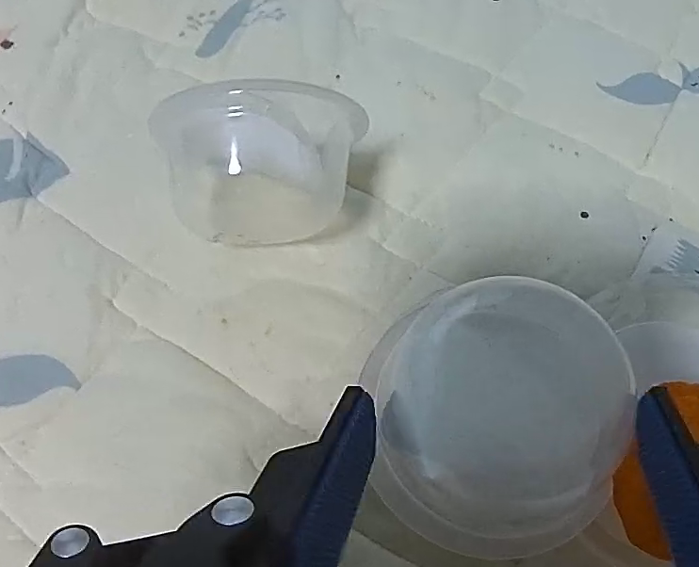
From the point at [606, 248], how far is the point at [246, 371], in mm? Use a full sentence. Measured point to point, the point at [606, 248] and the point at [246, 371] are 123 millimetres apart.
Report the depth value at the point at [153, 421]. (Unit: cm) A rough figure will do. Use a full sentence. In camera coordinates, the point at [153, 421] has a depth of 16 centimetres.
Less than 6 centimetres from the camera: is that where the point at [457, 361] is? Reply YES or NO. NO
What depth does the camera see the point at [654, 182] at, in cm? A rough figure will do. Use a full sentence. From the viewpoint of this photo, the point at [654, 182] is 19 centimetres away.
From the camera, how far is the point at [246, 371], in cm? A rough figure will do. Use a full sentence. The range from the camera to the point at [246, 371] is 17 centimetres.
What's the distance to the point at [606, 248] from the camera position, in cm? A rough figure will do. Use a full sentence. The point at [606, 248] lies at roughly 18 centimetres from the camera.
